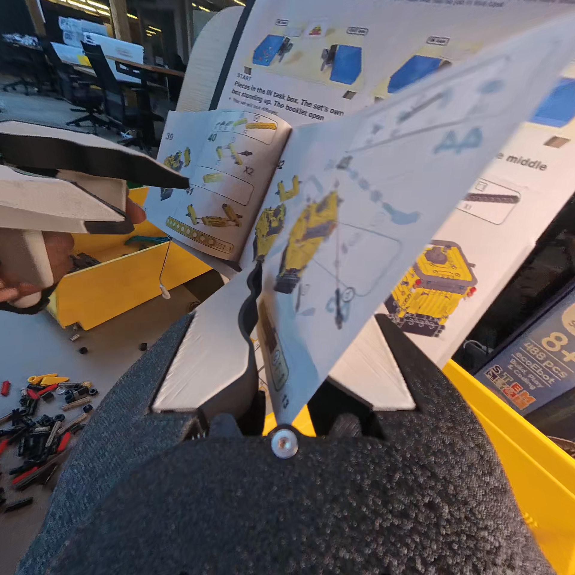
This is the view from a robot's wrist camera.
**Question:** Please tell me the depth of the point at (x=567, y=322) as seen from the camera. Answer in cm. Answer in a sentence.
**Answer:** I'd say 23.5 centimeters.

**Question:** Report the depth value at the point at (x=332, y=215). Answer in cm. Tell me briefly.
**Answer:** Maybe 8.2 centimeters.

**Question:** Of the two, the point at (x=61, y=216) and the point at (x=354, y=290), which one is farther back? Tell me briefly.
**Answer:** Farther: the point at (x=61, y=216)

**Question:** Tell me the distance from the viewpoint to the point at (x=204, y=306). Answer in cm. Answer in a sentence.
**Answer:** It's 9.7 centimeters away.

**Question:** Verify: the point at (x=19, y=224) has smaller depth from the camera than the point at (x=526, y=506). Write 1 for yes and 0 for no.
**Answer:** 1

**Question:** For the log: distance between the point at (x=204, y=306) and the point at (x=332, y=215) in cm? Tell me briefly.
**Answer:** 6.0 centimeters or so.

